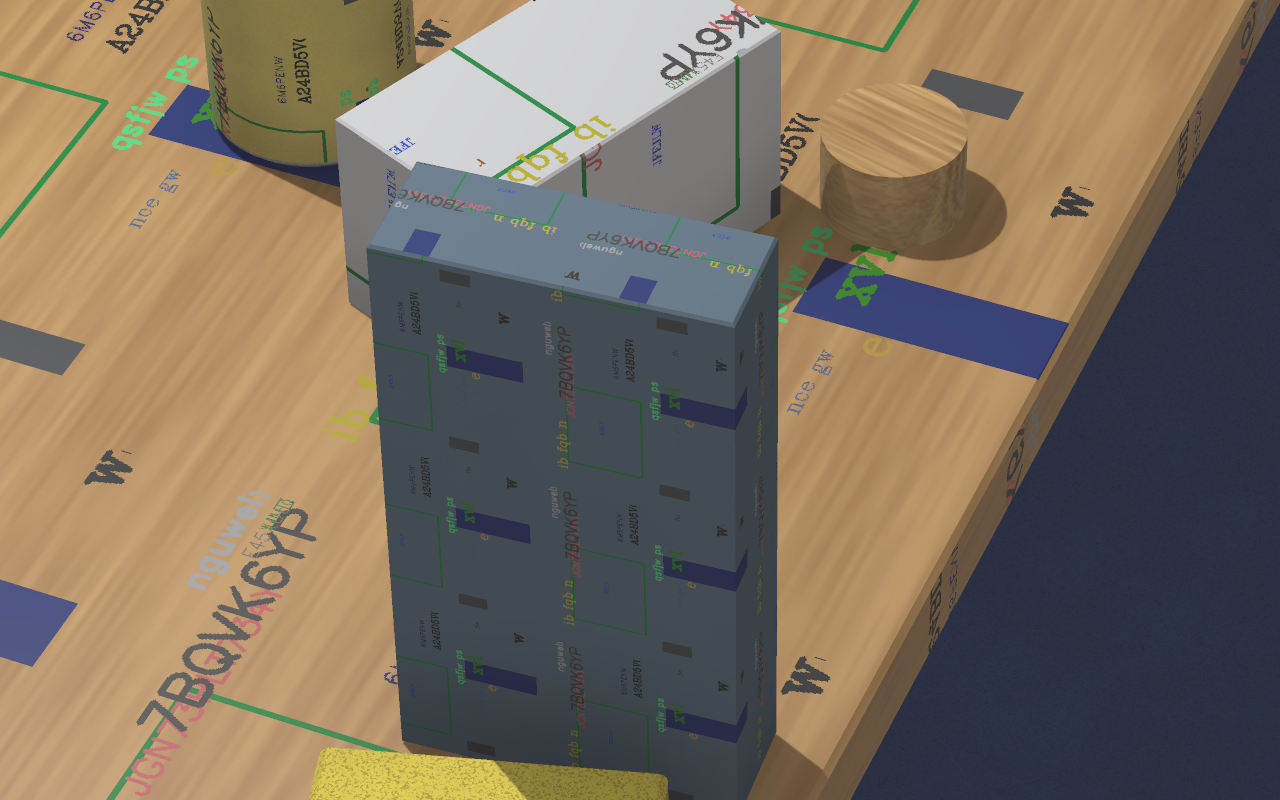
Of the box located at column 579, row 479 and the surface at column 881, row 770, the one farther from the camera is the surface at column 881, row 770.
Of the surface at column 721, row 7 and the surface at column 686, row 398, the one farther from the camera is the surface at column 721, row 7.
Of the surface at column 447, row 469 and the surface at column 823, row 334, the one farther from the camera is the surface at column 823, row 334.
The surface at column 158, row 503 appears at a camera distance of 1.4 meters.
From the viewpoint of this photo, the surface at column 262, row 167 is 1.5 meters away.
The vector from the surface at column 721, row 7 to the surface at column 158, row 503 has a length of 0.2 meters.
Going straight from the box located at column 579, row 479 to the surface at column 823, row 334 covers 0.2 meters.
